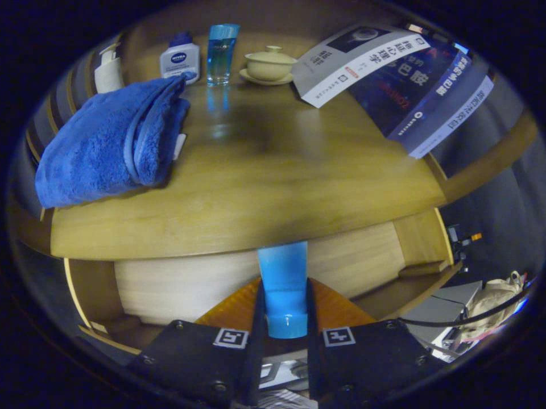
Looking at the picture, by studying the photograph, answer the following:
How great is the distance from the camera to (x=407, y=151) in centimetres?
21.9

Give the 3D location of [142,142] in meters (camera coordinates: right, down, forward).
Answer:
(-0.096, -0.052, 0.103)

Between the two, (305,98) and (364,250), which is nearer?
(305,98)

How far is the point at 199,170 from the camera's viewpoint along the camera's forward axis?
156 millimetres

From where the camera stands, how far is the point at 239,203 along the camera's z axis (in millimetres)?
148

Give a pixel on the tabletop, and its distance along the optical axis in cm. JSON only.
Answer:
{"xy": [272, 188], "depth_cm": 15.8}

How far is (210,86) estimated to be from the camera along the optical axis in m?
0.227

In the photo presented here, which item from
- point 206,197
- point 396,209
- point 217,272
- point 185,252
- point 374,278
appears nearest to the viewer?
point 185,252

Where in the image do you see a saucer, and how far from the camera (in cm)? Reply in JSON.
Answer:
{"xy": [269, 80], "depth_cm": 22.3}

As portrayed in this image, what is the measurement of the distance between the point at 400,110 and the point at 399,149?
7.0cm

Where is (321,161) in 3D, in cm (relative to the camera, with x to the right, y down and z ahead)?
(4.9, -5.1, 18.1)

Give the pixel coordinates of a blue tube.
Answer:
(284,284)

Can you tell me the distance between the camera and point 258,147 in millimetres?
176

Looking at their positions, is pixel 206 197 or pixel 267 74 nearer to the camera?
pixel 206 197

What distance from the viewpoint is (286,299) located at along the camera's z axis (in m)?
0.123

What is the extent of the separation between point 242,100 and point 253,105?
0.079 feet

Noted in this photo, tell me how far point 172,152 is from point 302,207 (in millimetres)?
131

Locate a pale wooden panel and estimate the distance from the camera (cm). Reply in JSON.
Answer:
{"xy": [175, 284], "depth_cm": 21.2}

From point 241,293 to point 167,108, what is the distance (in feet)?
0.591

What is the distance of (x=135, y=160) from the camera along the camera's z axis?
4.05 inches

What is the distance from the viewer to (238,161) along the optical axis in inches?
6.52
